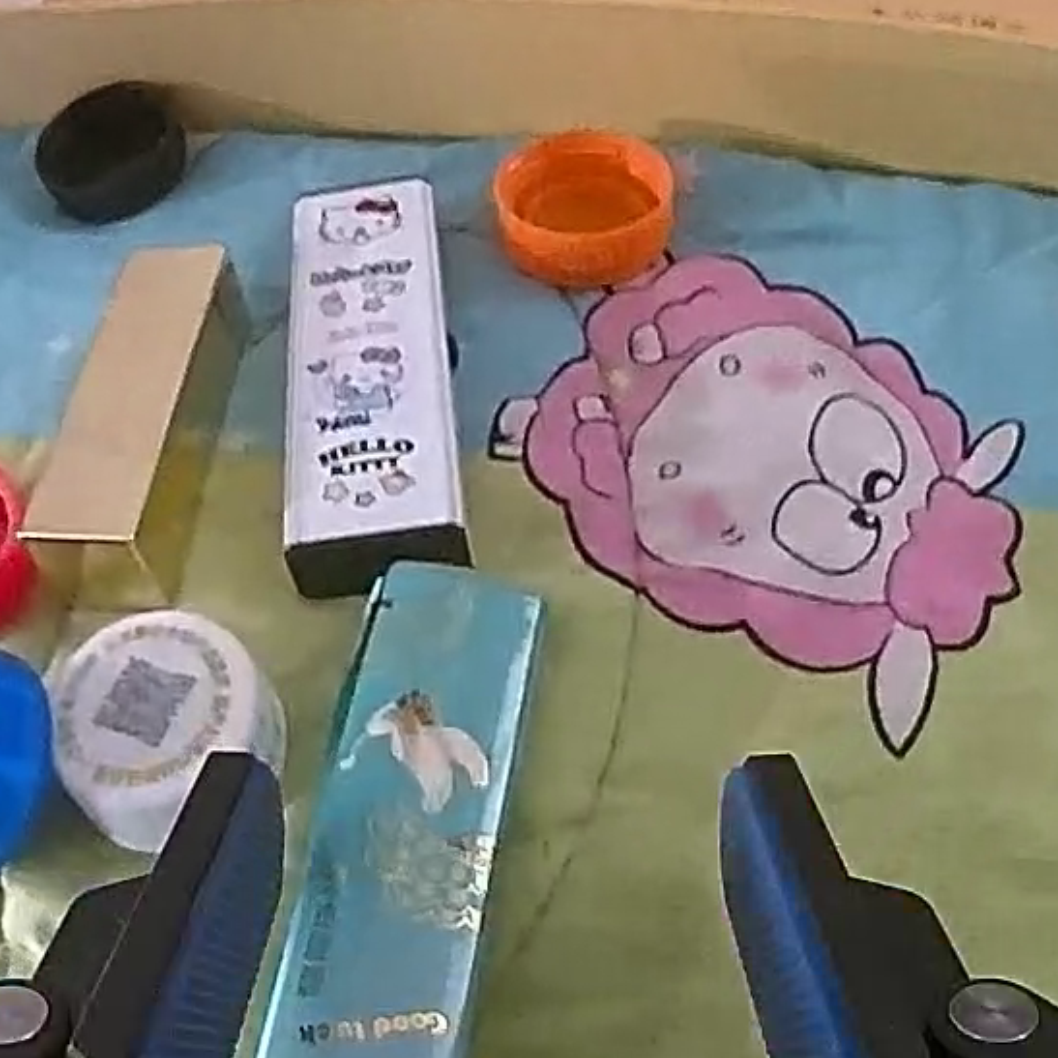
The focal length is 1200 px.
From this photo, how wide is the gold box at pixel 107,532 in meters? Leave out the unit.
0.023
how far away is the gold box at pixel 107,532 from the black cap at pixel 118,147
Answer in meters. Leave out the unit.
0.103
